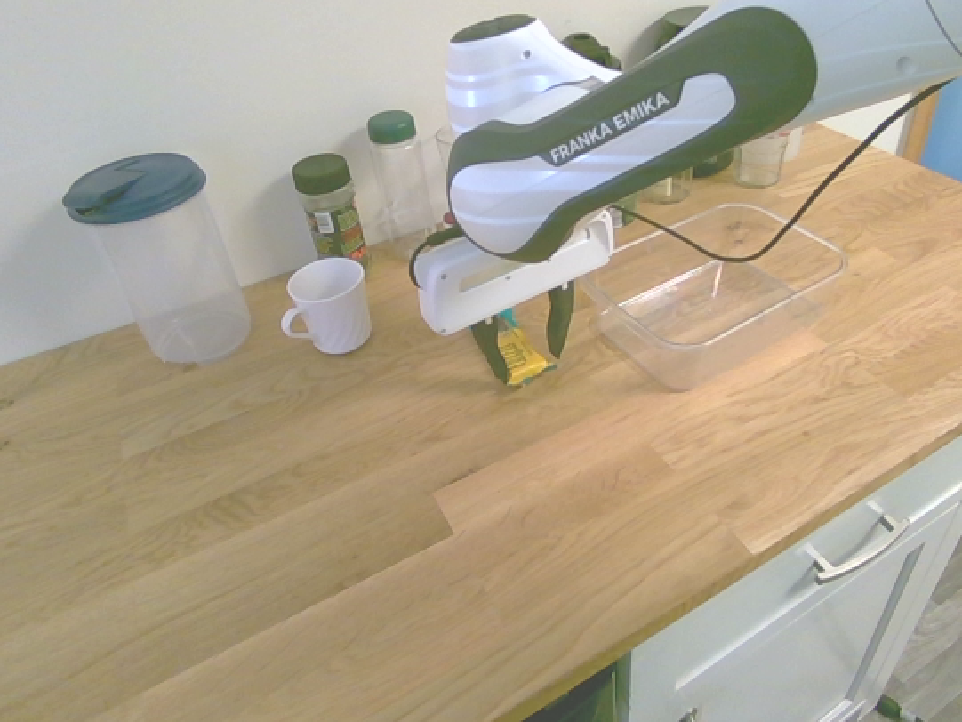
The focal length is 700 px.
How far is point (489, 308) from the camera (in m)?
0.64
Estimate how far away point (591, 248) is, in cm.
67.6
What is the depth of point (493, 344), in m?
0.68
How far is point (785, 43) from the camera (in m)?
0.32
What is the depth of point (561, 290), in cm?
69.2
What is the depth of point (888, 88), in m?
0.34
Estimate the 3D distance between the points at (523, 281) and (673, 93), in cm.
32.0
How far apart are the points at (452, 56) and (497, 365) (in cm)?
30.2
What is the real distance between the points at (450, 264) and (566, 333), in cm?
18.0
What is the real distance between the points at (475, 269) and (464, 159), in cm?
17.9
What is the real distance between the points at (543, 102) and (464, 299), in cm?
21.1
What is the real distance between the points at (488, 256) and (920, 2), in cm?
38.4
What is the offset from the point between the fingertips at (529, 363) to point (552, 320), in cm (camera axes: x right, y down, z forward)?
2.4, -4.5, -0.4
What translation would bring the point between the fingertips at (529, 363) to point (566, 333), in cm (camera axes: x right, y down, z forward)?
3.9, -3.2, -0.9
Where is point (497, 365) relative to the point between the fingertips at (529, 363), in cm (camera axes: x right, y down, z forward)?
-3.2, -0.2, -4.1
